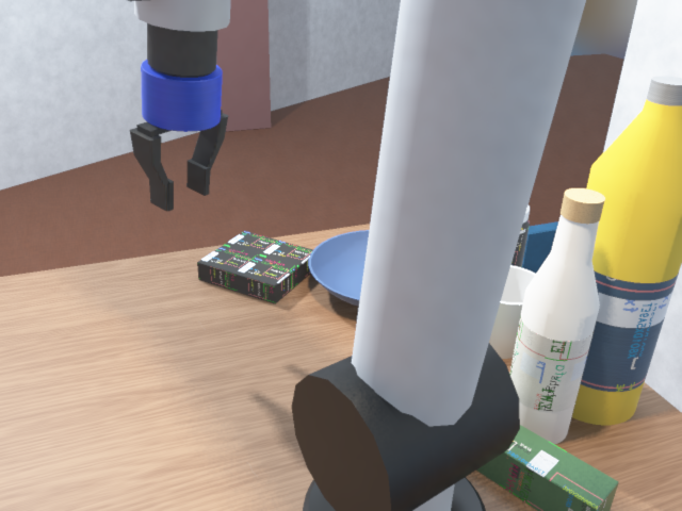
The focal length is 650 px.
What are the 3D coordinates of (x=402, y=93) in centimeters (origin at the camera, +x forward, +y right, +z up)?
(29.8, 2.8, 7.4)

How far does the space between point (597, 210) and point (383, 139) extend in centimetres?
24.2

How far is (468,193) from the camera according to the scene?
301 millimetres

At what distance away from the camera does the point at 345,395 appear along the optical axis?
0.380 m

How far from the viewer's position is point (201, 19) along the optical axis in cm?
53.4

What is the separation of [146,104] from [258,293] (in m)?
0.282

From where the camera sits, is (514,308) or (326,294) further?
(326,294)

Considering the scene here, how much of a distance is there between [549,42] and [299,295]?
56.7 centimetres

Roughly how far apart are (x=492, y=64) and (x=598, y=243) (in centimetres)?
32.4

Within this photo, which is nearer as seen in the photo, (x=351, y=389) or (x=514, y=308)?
(x=351, y=389)

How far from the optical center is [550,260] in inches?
20.86

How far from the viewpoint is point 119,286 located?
0.807m

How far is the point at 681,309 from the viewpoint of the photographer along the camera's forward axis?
100.6 cm

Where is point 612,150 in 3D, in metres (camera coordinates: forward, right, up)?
(0.534, 0.221, 0.086)

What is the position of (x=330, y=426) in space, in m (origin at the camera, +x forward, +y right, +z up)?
(0.405, -0.006, -0.106)

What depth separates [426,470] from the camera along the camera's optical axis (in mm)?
383

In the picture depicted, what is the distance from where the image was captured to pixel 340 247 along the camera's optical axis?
86.2cm

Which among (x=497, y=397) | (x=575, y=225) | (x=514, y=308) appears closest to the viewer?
(x=497, y=397)

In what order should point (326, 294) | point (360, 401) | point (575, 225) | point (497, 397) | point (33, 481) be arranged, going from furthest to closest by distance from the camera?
1. point (326, 294)
2. point (33, 481)
3. point (575, 225)
4. point (497, 397)
5. point (360, 401)

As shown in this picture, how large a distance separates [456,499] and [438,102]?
32.4cm

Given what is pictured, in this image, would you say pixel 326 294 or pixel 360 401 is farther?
pixel 326 294

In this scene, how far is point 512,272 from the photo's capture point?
2.372 ft

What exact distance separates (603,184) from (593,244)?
0.176 feet
